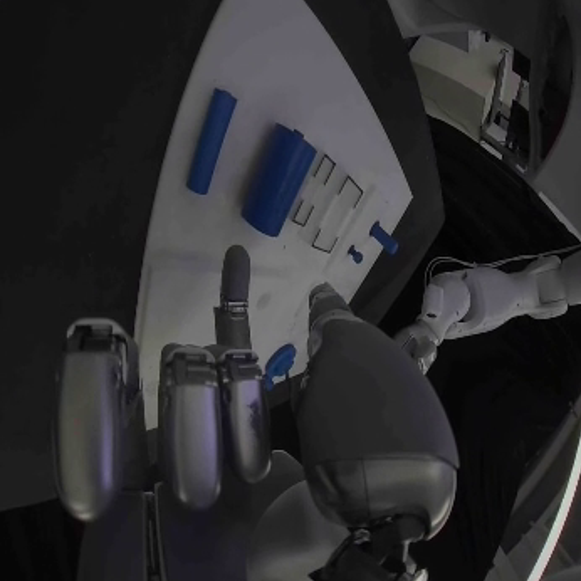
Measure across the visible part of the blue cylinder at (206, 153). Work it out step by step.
True span: about 5.0 cm
Endpoints: (194, 190), (226, 93)
Span in pixels = sqrt((226 - 194)^2 + (190 - 93)^2) = 102 px
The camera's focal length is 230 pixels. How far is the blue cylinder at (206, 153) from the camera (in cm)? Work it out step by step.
Depth = focal length * true span / span in pixels = 230 * 5.0 / 102 = 11.3 cm
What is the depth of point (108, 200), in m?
0.109
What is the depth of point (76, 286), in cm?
12.3
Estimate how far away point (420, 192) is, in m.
0.349
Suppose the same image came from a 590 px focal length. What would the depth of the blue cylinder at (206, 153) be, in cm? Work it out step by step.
Depth = focal length * true span / span in pixels = 590 * 5.0 / 102 = 28.9 cm
